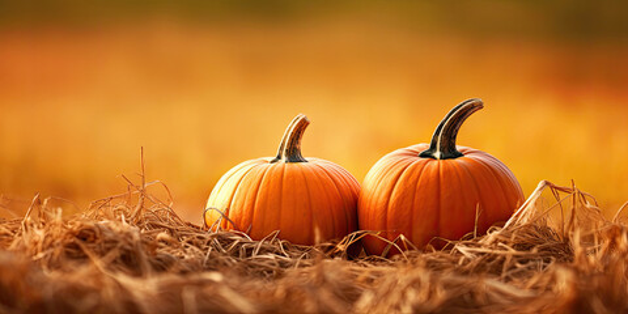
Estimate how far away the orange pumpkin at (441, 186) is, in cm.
195.7
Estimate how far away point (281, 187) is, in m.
1.996
